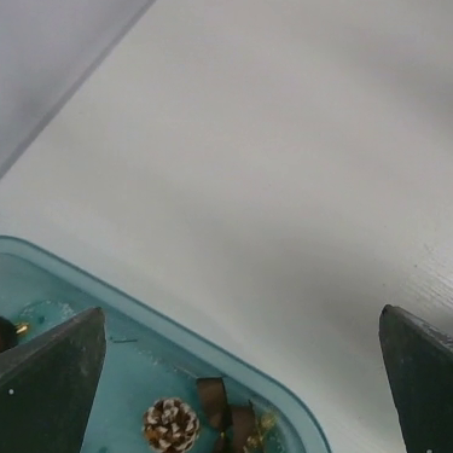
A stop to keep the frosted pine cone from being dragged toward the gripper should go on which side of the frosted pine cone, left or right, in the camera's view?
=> right
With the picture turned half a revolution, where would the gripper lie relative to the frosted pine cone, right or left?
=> left
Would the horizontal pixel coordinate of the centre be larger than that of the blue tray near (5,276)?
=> yes
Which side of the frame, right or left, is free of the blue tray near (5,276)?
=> right
